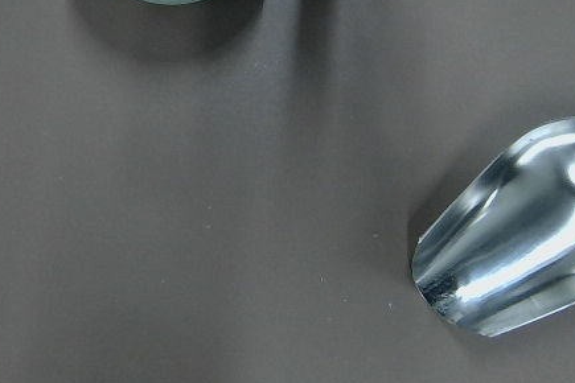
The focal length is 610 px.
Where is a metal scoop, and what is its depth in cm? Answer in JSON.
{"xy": [537, 238], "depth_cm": 35.6}
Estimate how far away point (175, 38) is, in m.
0.416
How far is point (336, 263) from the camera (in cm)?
38.0
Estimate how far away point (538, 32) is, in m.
0.408
